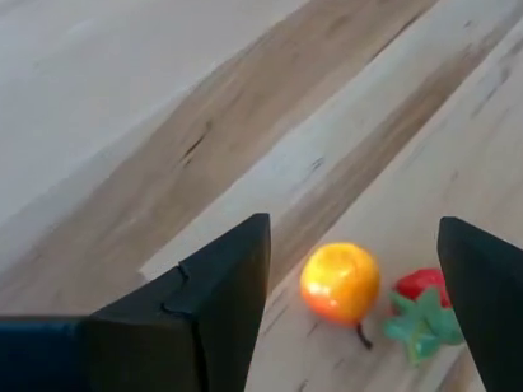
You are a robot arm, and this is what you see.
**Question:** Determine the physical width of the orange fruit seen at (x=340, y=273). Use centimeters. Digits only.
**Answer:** 3.1

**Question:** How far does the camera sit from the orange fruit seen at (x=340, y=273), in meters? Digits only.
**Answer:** 0.160

